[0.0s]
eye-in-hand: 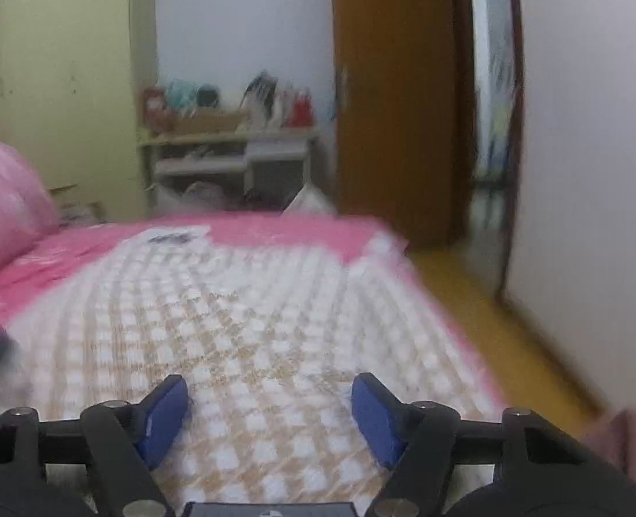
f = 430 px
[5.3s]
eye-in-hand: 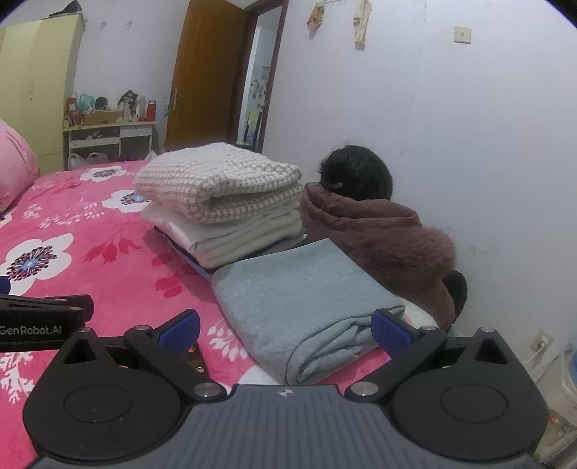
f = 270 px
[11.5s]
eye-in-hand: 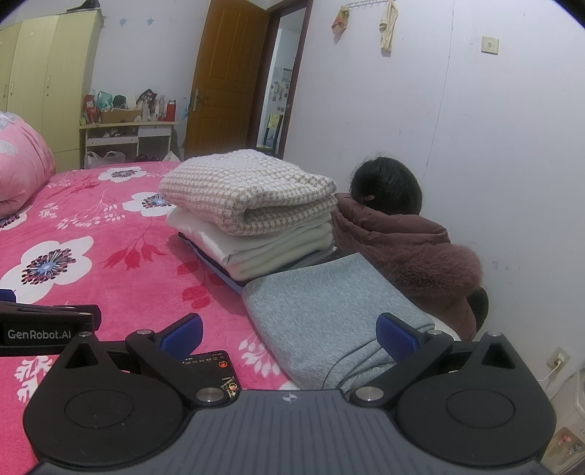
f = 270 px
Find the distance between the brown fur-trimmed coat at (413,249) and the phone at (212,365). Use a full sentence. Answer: As the crow flies, the brown fur-trimmed coat at (413,249) to the phone at (212,365) is 38 centimetres.
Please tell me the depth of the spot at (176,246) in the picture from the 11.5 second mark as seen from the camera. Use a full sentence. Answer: Seen from the camera, the spot at (176,246) in the picture from the 11.5 second mark lies at a depth of 57 centimetres.
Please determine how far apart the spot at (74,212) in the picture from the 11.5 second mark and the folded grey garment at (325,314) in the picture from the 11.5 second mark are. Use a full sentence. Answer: As the crow flies, the spot at (74,212) in the picture from the 11.5 second mark to the folded grey garment at (325,314) in the picture from the 11.5 second mark is 75 centimetres.
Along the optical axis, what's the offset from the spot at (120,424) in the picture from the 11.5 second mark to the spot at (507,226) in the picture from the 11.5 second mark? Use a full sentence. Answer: Behind the spot at (120,424) in the picture from the 11.5 second mark, at a greater camera distance, sits the spot at (507,226) in the picture from the 11.5 second mark, by 74 centimetres.
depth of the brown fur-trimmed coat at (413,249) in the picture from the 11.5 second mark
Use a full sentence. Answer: The range from the camera to the brown fur-trimmed coat at (413,249) in the picture from the 11.5 second mark is 46 centimetres.
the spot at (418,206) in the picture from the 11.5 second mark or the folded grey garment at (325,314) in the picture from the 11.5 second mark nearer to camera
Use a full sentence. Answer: Of the spot at (418,206) in the picture from the 11.5 second mark and the folded grey garment at (325,314) in the picture from the 11.5 second mark, the shallower in depth is the folded grey garment at (325,314) in the picture from the 11.5 second mark.
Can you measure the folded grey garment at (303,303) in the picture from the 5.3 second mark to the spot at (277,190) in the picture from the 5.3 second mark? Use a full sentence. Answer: Between the folded grey garment at (303,303) in the picture from the 5.3 second mark and the spot at (277,190) in the picture from the 5.3 second mark, the distance is 19 centimetres.
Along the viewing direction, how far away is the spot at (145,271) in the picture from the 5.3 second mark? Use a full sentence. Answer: The camera's distance to the spot at (145,271) in the picture from the 5.3 second mark comes out to 45 centimetres.
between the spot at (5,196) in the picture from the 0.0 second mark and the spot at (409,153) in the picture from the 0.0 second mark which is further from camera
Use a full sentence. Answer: Comparing the spot at (5,196) in the picture from the 0.0 second mark with the spot at (409,153) in the picture from the 0.0 second mark, the object at greater depth is the spot at (409,153) in the picture from the 0.0 second mark.
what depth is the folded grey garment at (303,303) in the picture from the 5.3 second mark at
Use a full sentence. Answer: Relative to the camera, the folded grey garment at (303,303) in the picture from the 5.3 second mark sits at a depth of 37 centimetres.
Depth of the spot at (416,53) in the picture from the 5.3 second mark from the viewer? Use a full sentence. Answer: The spot at (416,53) in the picture from the 5.3 second mark appears at a camera distance of 88 centimetres.
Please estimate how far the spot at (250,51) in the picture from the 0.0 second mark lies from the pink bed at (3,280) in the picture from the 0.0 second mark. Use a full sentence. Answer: The Euclidean distance from the spot at (250,51) in the picture from the 0.0 second mark to the pink bed at (3,280) in the picture from the 0.0 second mark measures 175 centimetres.
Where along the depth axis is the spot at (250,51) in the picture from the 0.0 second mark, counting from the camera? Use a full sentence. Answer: The distance between the lens and the spot at (250,51) in the picture from the 0.0 second mark is 205 centimetres.
